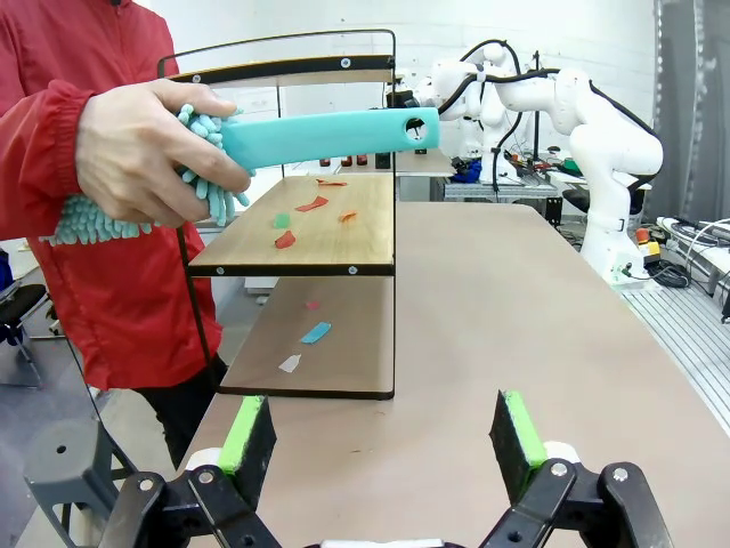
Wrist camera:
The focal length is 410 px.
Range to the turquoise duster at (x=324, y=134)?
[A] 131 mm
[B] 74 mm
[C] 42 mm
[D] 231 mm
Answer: D
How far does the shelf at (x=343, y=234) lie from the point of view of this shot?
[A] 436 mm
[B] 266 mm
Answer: A
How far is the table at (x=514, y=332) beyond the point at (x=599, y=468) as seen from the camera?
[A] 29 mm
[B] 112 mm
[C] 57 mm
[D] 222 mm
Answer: D
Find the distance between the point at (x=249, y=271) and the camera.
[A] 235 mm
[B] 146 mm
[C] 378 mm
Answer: C
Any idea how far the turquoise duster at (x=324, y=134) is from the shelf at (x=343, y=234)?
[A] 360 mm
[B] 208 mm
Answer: B
